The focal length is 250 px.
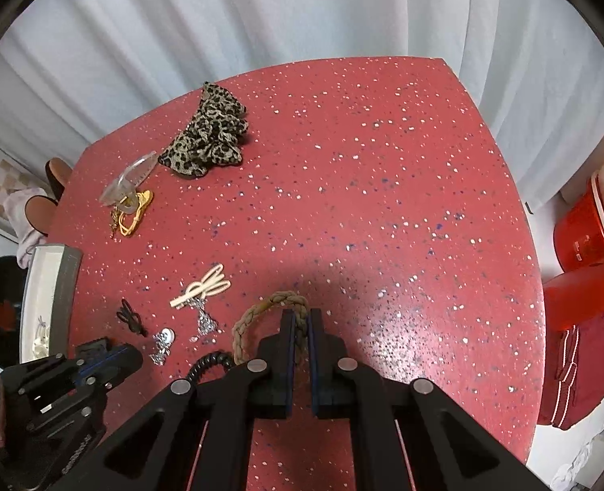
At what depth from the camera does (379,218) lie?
175mm

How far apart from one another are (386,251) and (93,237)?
34.9 centimetres

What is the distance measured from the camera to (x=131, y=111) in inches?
16.66

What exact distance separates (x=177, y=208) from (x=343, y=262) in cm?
16.5

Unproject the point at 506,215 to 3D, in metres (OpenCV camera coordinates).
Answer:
(0.171, -0.027, 0.154)

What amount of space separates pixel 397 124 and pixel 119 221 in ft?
1.042

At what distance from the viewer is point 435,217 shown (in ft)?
0.547

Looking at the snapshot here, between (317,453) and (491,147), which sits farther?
(491,147)

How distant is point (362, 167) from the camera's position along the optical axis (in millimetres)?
193

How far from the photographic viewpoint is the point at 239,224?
0.196 m

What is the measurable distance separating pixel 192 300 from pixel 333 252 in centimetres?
11.5

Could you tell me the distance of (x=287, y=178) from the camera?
0.666 feet

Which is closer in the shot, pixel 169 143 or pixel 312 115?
pixel 312 115

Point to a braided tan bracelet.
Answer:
(261, 310)

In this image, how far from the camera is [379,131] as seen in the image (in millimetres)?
205

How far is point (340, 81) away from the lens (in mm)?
245

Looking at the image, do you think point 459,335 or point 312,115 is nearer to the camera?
point 459,335

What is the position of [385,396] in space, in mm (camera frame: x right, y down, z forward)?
(25, 44, 60)
